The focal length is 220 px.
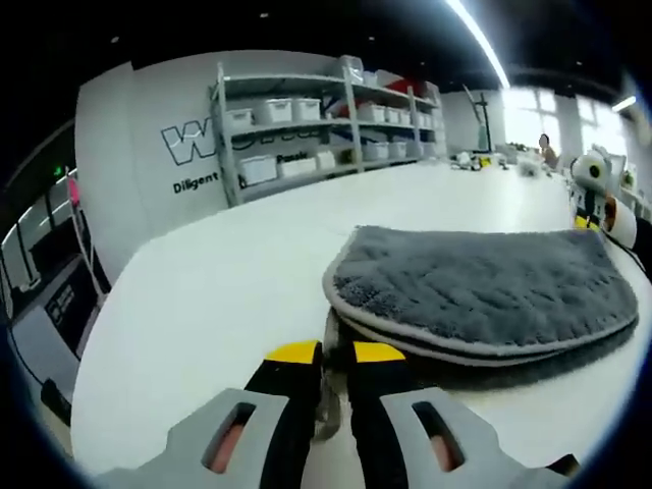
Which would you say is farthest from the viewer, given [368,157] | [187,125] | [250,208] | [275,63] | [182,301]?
[368,157]

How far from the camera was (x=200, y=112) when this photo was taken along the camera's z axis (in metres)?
1.760

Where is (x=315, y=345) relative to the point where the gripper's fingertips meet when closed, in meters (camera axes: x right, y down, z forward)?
(-0.005, 0.002, -0.023)

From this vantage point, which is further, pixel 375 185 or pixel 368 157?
pixel 368 157

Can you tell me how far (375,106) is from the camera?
8.304 feet

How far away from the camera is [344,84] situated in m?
2.078

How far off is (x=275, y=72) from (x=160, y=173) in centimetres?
191.0

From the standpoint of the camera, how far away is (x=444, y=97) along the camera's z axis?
4161 millimetres

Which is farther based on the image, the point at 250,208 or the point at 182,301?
the point at 250,208

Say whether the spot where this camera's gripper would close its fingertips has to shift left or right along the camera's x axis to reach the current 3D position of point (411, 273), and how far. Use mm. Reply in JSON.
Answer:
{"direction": "right", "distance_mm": 64}

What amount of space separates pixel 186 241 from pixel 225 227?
110 millimetres

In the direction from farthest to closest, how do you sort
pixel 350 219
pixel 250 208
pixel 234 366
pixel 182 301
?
pixel 250 208 > pixel 350 219 > pixel 182 301 > pixel 234 366

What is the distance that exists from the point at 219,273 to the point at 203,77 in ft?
8.909

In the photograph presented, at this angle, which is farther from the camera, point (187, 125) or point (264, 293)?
point (187, 125)

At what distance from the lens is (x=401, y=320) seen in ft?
0.374

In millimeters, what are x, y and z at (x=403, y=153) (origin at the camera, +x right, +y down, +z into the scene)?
(1211, -1476, 3185)

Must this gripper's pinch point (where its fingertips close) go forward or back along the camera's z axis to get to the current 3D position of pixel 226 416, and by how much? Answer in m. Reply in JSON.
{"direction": "back", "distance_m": 0.074}

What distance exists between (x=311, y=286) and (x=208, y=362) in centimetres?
12.9

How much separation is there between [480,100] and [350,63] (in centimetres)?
426.0

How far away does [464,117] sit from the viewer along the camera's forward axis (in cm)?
398.3

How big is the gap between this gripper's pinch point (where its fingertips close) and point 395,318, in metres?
0.042

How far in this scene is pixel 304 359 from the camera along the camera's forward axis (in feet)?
0.290

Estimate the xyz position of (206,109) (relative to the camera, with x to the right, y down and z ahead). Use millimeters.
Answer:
(-1392, -1507, 1793)

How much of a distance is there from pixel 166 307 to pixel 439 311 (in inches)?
11.58

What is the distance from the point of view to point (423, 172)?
3.016 feet

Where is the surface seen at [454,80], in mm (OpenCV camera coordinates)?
(3105, -4037, 3540)

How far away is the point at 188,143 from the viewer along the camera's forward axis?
5.874ft
